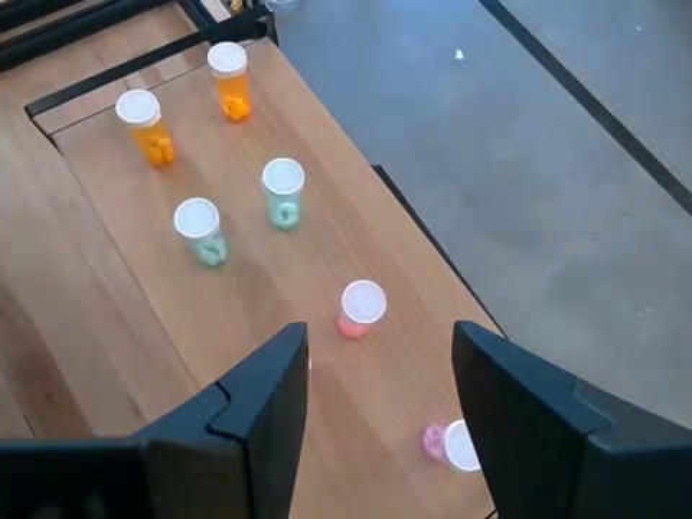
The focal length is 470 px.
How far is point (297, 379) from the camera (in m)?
0.086
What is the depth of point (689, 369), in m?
1.385
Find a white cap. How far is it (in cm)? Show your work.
Location: (227, 56)
Edges: (208, 59), (245, 59)
Span in pixels = 245 − 208 = 37 px
True span ≈ 2.5 cm
Depth = focal length × true span / span in pixels = 470 × 2.5 / 37 = 31.8 cm
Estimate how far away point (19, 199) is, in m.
0.489
